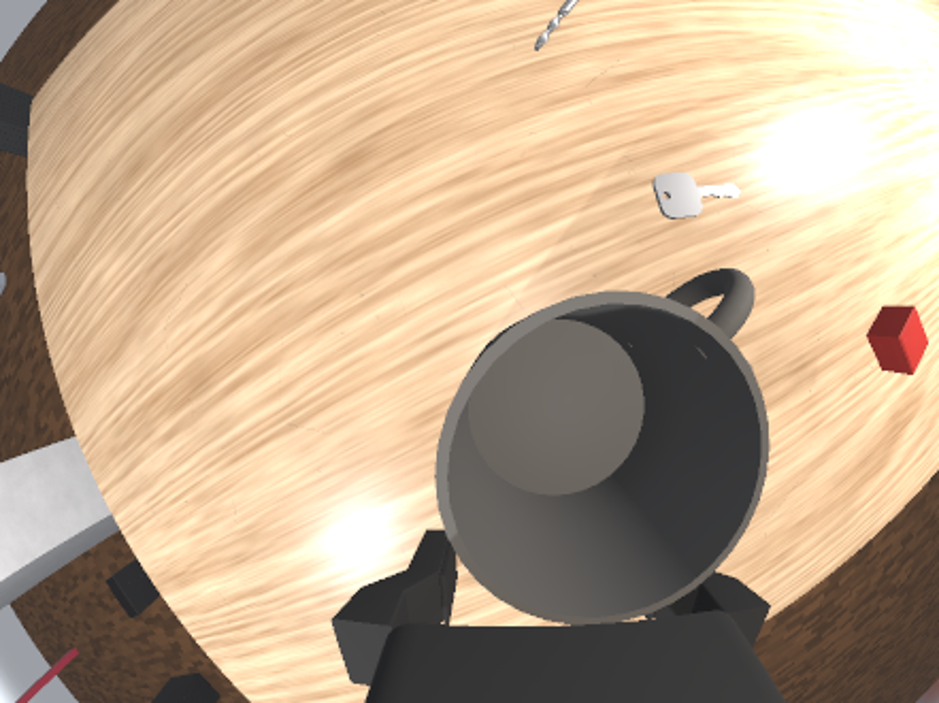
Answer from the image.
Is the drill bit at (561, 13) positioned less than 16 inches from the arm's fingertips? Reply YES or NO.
YES
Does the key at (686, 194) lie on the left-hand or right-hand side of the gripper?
right
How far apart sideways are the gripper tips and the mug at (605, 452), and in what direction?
1.3 inches right
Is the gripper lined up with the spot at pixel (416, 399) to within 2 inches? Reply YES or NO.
NO
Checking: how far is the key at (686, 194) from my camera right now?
approximately 6.7 inches
